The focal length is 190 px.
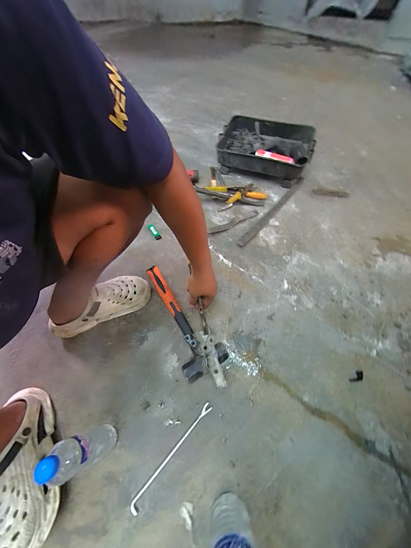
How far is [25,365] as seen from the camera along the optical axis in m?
0.57

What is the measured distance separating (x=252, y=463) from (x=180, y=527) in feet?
0.63

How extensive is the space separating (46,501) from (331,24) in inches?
119.51

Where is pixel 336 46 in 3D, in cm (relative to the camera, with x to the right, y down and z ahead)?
(106.8, -184.6, 157.0)

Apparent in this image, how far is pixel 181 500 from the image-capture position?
16.78 inches

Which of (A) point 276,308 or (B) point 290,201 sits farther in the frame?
(B) point 290,201

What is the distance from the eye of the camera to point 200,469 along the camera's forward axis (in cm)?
45.0

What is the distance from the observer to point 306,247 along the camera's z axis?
0.73 meters

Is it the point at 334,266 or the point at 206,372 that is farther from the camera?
the point at 334,266

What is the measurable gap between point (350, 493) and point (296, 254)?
618mm

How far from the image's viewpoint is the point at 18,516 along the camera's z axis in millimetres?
363

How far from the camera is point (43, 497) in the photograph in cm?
39.4

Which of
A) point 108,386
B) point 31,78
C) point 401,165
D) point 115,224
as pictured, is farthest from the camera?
point 401,165

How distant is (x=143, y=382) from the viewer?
21.18 inches

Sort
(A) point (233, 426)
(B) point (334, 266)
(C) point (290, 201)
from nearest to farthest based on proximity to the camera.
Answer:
1. (A) point (233, 426)
2. (B) point (334, 266)
3. (C) point (290, 201)

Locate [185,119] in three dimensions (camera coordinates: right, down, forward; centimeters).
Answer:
(-11.6, -92.1, 114.9)

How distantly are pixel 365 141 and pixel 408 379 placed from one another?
1.06 m

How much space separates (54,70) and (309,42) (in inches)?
105.94

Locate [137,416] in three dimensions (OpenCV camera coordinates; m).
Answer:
(-0.175, 0.370, 0.501)

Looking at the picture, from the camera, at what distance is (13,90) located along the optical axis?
0.14 m

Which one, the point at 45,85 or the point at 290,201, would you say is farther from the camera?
the point at 290,201

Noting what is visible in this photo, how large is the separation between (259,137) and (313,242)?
60.2cm

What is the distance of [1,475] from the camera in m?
0.38
